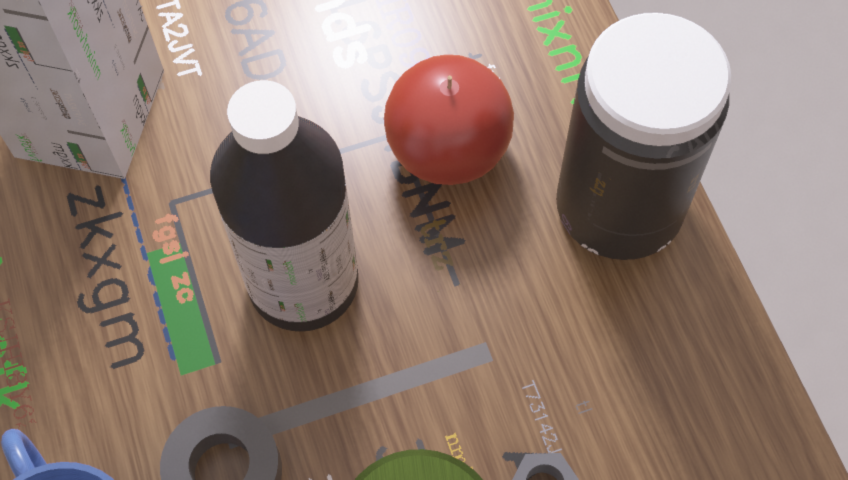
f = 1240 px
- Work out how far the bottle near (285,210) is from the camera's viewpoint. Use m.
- 0.574 m
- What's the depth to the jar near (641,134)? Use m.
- 0.590 m
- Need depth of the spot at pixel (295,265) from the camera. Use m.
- 0.617 m
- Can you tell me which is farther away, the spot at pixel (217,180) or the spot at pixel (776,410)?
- the spot at pixel (776,410)
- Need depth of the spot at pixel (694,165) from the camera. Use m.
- 0.622 m
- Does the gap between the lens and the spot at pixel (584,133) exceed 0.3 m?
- yes
